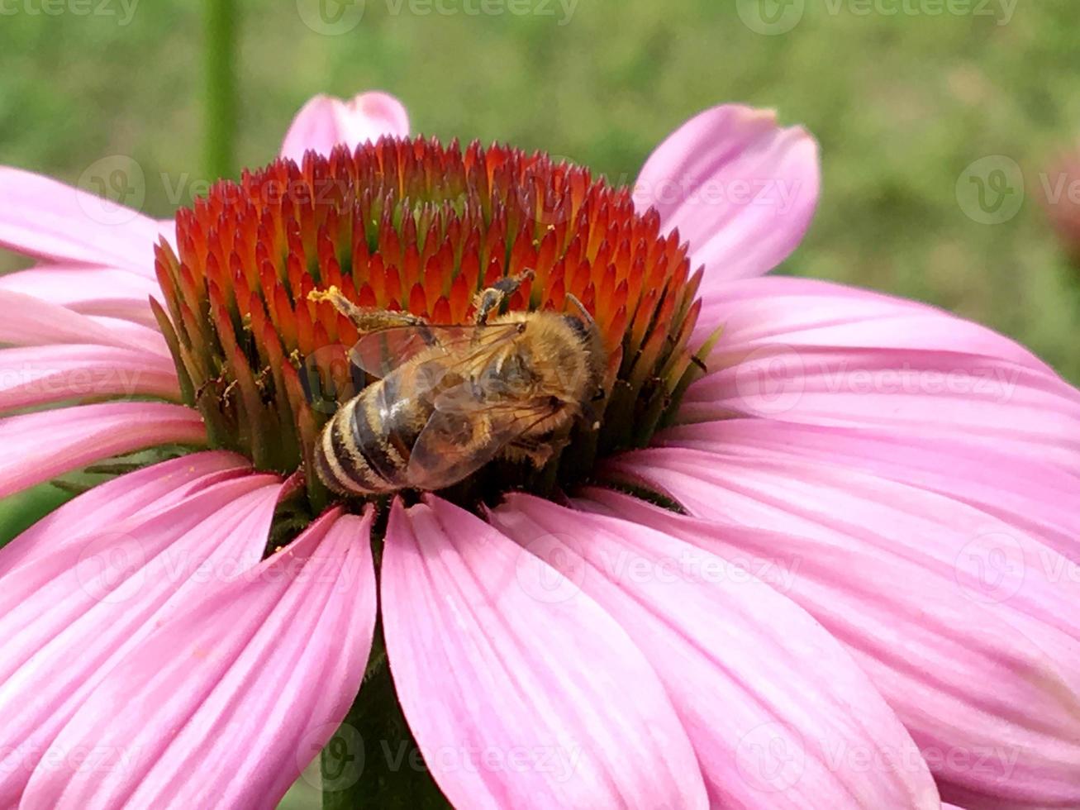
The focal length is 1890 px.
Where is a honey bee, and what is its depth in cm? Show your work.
Position in the image: (457, 394)
Endpoints: (316, 444), (601, 342)
Size in the image = √((601 − 316)² + (444 − 342)²) = 303 px
Real size ≈ 1.3 cm
Depth = focal length × real size / size in the image = 1890 × 1.3 / 303 = 8.1 cm
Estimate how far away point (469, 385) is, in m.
0.086
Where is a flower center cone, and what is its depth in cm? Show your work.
Position in the image: (421, 272)
Endpoints: (152, 302), (697, 285)
Size in the image = √((697 − 152)² + (302 − 285)²) = 545 px
Real size ≈ 2.6 cm
Depth = focal length × real size / size in the image = 1890 × 2.6 / 545 = 9.0 cm
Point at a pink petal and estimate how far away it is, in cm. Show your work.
Position in the image: (843, 321)
Endpoints: (703, 308), (1047, 366)
Size in the image = √((1047 − 703)² + (366 − 308)²) = 349 px
Real size ≈ 1.8 cm
Depth = focal length × real size / size in the image = 1890 × 1.8 / 349 = 9.7 cm
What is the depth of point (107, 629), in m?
0.074
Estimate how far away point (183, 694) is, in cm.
7.1
